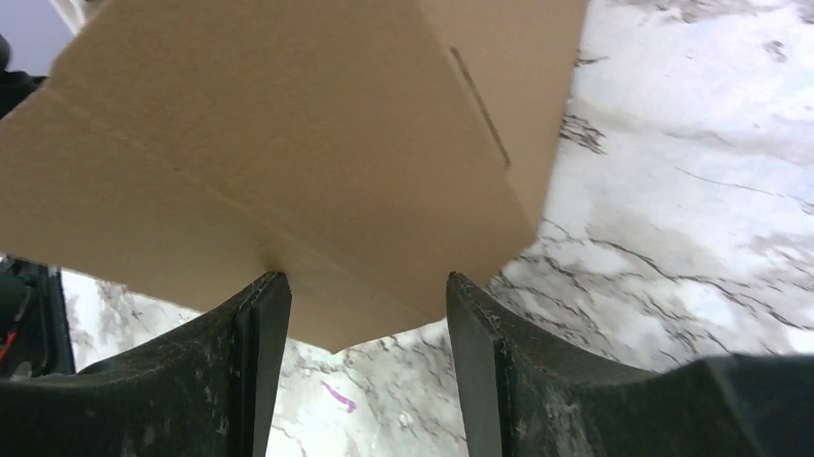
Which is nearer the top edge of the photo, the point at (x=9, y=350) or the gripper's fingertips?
The gripper's fingertips

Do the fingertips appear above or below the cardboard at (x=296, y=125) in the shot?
Below

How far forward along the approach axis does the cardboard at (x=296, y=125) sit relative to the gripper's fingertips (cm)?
0.6

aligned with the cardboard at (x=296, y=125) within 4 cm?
No

